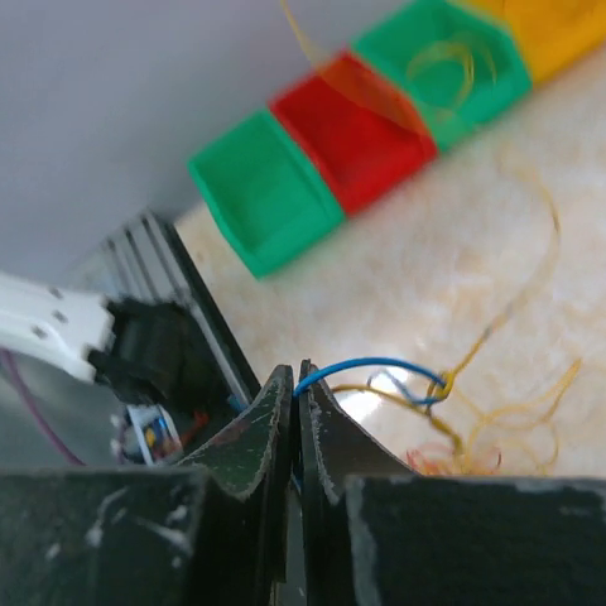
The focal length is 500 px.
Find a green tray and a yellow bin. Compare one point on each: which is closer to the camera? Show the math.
Green tray: pixel (273, 207), depth ≈ 62.3 cm
Yellow bin: pixel (556, 47), depth ≈ 51.4 cm
Compare the depths: 51.4 < 62.3
Closer: yellow bin
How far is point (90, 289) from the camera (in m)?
0.69
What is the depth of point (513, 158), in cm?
52.2
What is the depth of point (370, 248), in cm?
53.9
